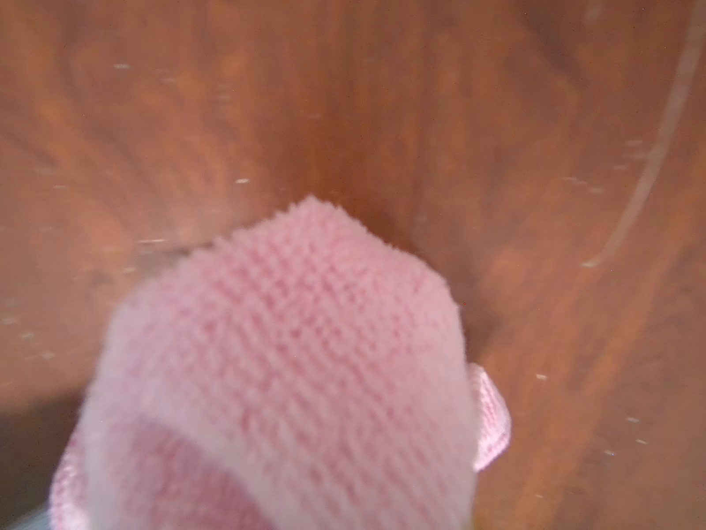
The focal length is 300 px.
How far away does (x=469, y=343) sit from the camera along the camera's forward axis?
135 mm

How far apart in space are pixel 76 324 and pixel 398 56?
0.508 feet

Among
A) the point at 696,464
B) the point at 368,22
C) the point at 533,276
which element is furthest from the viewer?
the point at 696,464

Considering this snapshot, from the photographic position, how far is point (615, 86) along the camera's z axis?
0.092 meters

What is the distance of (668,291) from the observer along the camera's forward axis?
127mm

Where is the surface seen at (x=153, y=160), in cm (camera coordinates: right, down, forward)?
(-6.4, -3.1, 9.7)

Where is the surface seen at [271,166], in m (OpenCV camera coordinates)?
(-0.027, -0.030, 0.099)

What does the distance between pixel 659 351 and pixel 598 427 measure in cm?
5.4

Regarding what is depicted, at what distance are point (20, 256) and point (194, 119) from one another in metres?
0.084

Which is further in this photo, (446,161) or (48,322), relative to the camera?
(48,322)

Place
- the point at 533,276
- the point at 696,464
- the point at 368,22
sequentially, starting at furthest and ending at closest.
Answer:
1. the point at 696,464
2. the point at 533,276
3. the point at 368,22

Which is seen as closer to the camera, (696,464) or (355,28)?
(355,28)

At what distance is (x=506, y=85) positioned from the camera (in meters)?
0.090

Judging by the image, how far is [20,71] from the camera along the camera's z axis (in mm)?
85

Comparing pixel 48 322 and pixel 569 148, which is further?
pixel 48 322

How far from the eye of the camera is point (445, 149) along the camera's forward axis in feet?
0.322

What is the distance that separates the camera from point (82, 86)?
0.286ft

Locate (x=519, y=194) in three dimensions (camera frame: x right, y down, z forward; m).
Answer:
(0.060, -0.024, 0.106)

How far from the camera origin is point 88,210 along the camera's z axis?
0.338ft

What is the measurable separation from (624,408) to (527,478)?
0.071 meters

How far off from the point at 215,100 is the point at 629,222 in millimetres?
152

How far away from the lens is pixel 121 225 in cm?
10.6

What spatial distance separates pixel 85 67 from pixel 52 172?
0.035 meters
